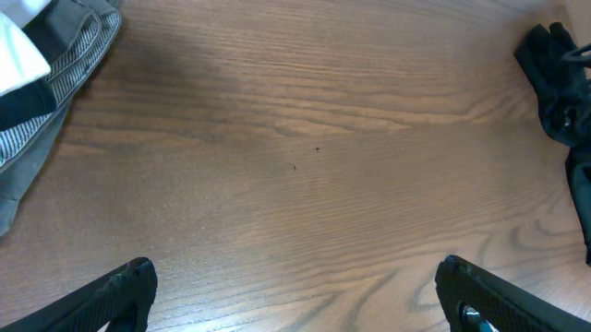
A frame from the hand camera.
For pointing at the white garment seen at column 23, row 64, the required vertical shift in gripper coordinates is up.
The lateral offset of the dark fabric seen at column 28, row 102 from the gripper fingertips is 163 millimetres left.
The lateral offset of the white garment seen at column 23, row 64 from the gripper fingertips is 147 millimetres left.
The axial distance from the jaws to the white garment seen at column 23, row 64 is 97 millimetres.
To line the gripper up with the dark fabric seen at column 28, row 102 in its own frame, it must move 28 millimetres up.
